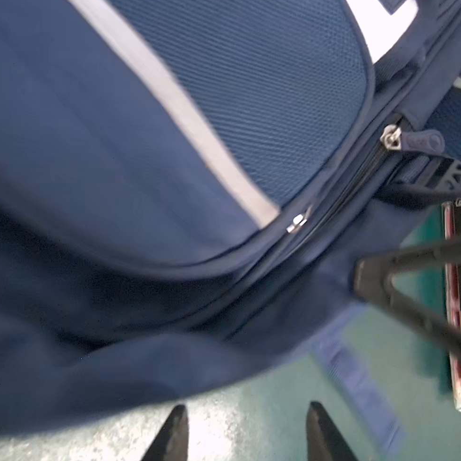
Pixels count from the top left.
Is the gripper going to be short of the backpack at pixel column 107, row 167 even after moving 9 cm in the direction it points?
No.
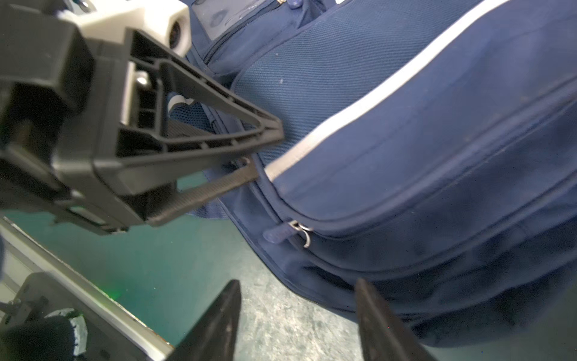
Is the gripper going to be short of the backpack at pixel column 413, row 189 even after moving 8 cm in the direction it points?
No.
